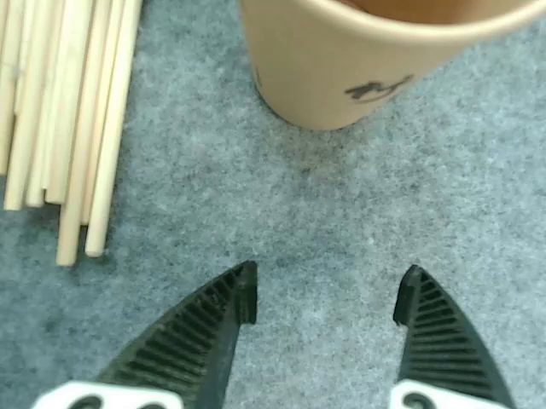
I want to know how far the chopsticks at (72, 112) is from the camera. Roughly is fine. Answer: ~14 centimeters
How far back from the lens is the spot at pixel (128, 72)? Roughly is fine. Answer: ~14 centimeters
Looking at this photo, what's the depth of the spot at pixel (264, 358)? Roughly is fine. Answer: ~14 centimeters
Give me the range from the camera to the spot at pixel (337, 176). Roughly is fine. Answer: ~14 centimeters
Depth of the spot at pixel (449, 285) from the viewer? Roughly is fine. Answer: ~14 centimeters
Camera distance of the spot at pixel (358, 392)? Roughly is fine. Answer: ~14 centimeters
